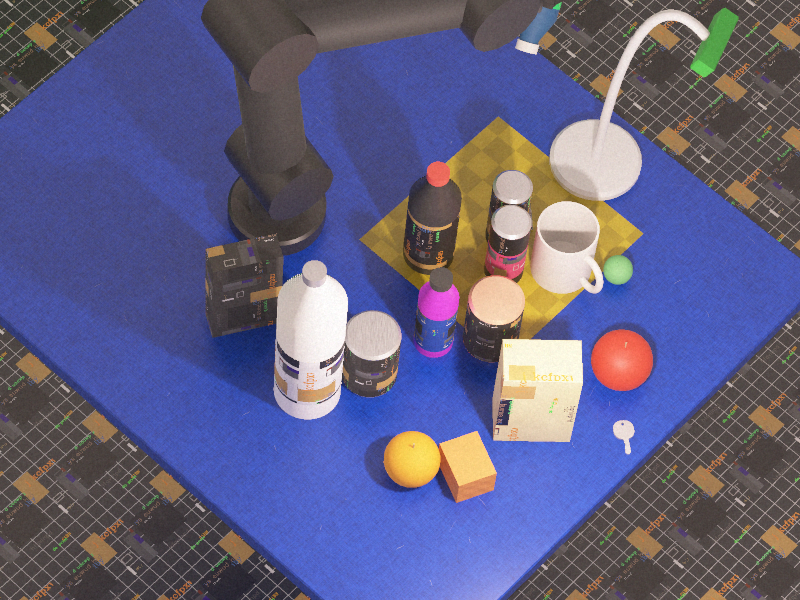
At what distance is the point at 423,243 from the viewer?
417.4cm

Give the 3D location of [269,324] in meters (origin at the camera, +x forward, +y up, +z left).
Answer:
(4.189, -0.032, 0.173)

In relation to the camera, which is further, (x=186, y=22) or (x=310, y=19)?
(x=186, y=22)

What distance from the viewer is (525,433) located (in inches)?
161.68

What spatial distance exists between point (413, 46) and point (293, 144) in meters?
0.428

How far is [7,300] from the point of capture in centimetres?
418.8

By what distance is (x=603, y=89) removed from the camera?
5.518 meters

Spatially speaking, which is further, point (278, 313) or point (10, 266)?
point (10, 266)

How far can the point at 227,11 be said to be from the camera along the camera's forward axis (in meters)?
3.825

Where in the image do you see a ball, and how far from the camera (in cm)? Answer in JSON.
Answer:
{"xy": [618, 269], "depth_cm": 421.9}

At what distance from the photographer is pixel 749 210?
5.411 meters

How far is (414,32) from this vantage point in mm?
3907

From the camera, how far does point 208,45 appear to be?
440.6 cm

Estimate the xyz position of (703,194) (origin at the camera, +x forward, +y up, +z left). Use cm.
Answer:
(432.9, 14.4, -41.6)

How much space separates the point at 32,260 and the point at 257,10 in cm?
59.4

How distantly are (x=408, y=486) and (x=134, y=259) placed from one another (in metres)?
0.500

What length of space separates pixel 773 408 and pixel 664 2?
0.823 metres
